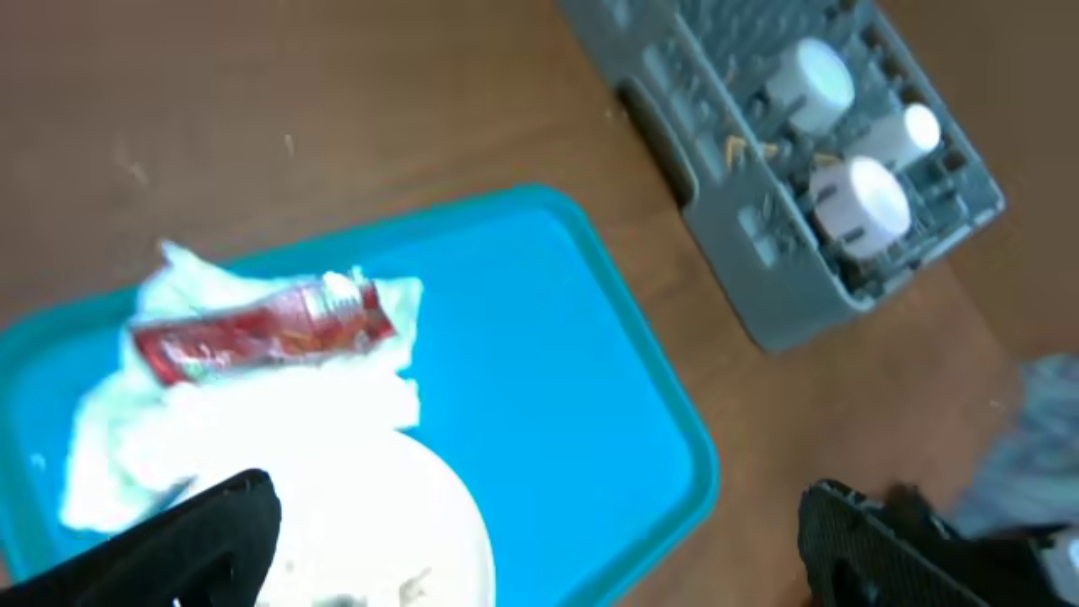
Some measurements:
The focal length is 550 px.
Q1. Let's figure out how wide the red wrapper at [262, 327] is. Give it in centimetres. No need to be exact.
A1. 4 centimetres

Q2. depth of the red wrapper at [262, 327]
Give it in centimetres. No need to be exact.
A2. 31 centimetres

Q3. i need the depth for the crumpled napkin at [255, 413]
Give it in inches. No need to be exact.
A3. 12 inches

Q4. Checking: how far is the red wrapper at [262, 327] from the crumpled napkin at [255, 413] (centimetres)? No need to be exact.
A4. 5 centimetres

